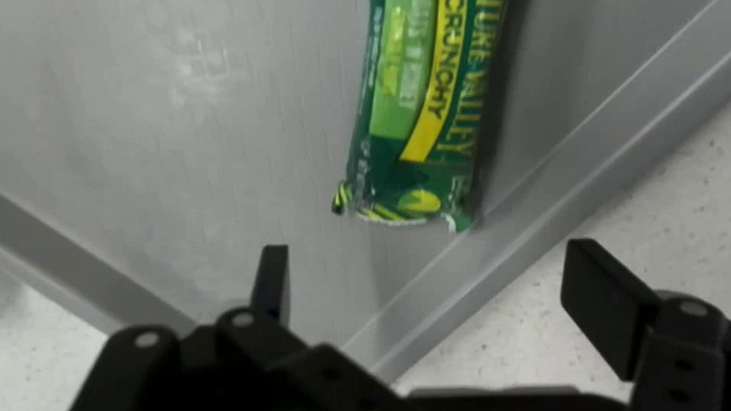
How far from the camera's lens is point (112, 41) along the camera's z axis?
19.1 centimetres

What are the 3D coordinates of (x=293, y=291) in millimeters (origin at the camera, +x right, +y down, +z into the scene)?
(-31, 37, 235)

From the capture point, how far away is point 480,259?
0.211 m

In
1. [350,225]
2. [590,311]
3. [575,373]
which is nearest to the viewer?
[590,311]

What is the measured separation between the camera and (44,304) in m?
0.246

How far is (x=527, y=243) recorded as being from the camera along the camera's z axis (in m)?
0.202

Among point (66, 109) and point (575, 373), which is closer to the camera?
point (66, 109)

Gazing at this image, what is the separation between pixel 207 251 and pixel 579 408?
0.168 meters

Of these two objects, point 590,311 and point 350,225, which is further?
point 350,225

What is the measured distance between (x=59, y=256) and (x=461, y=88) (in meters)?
0.174

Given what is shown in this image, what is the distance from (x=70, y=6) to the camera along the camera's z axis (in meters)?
0.186

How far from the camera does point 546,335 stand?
0.241m

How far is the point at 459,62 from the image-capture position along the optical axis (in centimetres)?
16.4

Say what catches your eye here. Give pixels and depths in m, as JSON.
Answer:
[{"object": "green granola bar", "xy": [433, 80], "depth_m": 0.167}]

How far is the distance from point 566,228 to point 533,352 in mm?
71

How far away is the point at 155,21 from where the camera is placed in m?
0.188

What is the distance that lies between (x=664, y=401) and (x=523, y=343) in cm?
16.2

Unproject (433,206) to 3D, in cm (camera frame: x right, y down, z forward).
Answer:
(2.2, 0.0, 18.9)
